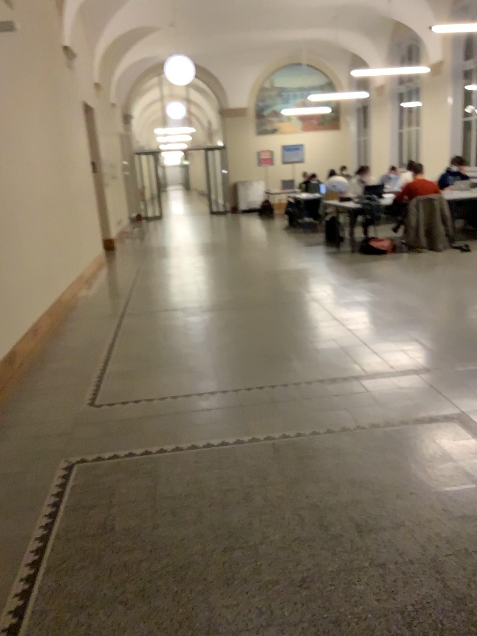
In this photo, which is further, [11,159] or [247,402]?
[11,159]

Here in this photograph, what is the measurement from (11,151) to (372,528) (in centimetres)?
370

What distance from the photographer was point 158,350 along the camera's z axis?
460 cm

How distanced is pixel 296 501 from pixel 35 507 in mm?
1166

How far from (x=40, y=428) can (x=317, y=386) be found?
5.72 ft

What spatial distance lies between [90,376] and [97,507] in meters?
1.76

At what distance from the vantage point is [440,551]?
2055 millimetres

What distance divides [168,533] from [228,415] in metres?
1.13

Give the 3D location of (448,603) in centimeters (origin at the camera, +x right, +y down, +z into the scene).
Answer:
(68, 93, 182)

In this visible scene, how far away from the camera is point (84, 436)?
10.4 feet

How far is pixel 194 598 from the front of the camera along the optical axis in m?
1.91

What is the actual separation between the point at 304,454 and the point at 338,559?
2.64 ft

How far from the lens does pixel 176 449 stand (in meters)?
2.97

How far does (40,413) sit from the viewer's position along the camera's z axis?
3.55 meters

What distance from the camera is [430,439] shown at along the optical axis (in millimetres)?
2896

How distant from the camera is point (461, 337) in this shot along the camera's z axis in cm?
448

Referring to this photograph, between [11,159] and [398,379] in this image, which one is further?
[11,159]

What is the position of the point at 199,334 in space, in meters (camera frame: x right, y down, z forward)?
(-0.34, 0.15, 4.95)

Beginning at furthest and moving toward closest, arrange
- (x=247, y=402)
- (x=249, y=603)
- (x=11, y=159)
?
(x=11, y=159) → (x=247, y=402) → (x=249, y=603)

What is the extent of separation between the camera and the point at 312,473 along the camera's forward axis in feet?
8.70

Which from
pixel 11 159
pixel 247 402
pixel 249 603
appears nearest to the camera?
pixel 249 603

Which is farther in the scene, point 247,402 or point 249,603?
point 247,402

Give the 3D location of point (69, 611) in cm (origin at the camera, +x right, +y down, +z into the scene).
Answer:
(-57, 99, 189)
